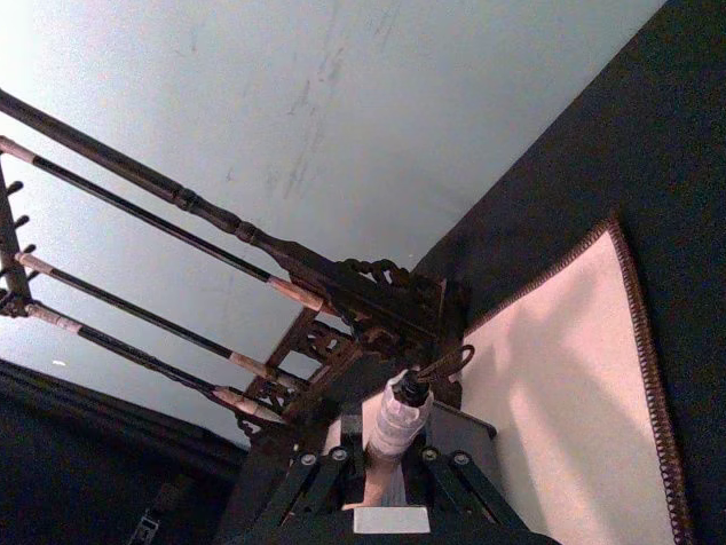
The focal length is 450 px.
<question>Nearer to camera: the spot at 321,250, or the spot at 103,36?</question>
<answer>The spot at 103,36</answer>
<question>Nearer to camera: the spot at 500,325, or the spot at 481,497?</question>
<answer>The spot at 481,497</answer>
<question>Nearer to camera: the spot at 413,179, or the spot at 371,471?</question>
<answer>The spot at 371,471</answer>
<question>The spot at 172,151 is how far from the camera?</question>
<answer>18.1 inches</answer>
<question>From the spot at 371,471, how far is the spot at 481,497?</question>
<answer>1.6 inches</answer>
